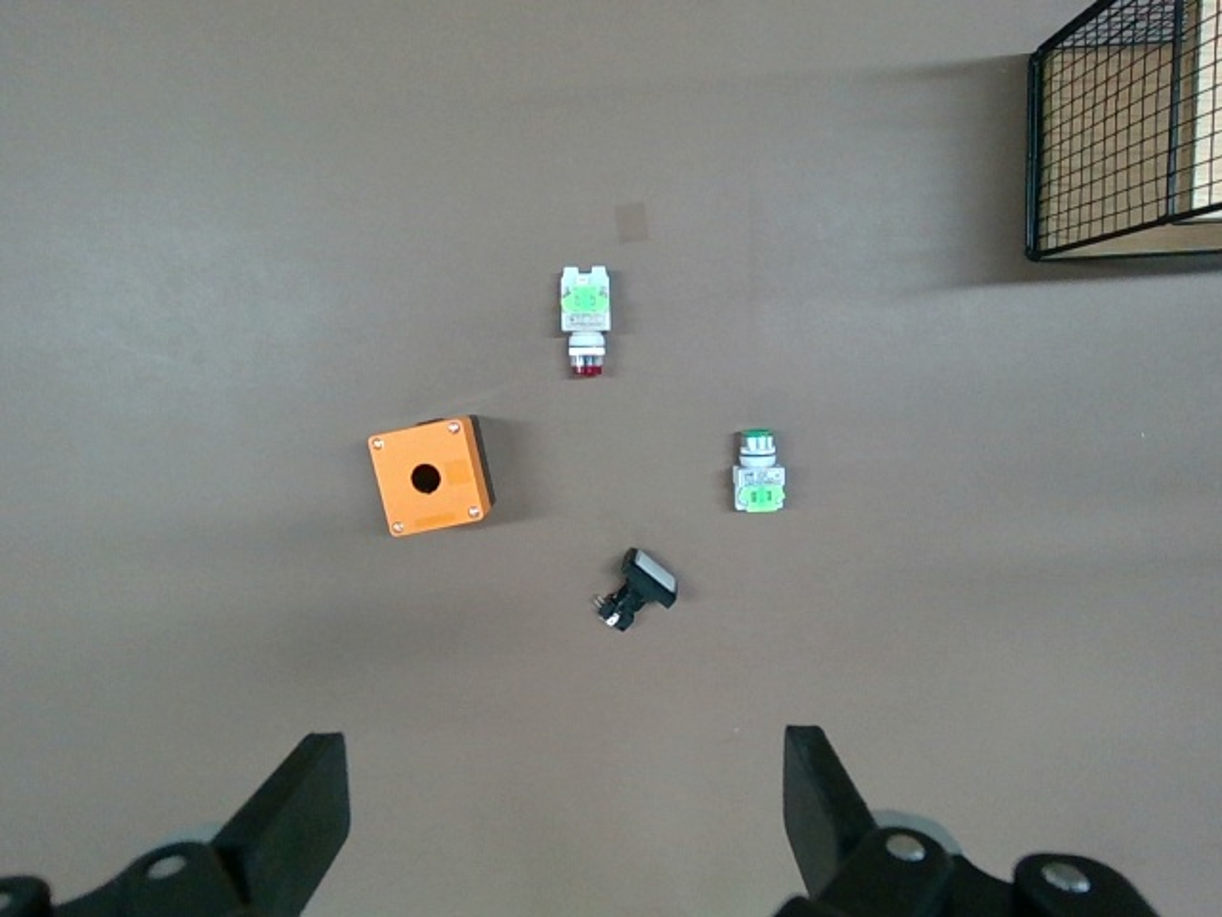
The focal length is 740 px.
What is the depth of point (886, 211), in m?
0.582
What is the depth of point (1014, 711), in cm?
63.8
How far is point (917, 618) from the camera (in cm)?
62.6
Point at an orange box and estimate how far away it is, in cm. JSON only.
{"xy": [430, 467], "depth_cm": 55.1}
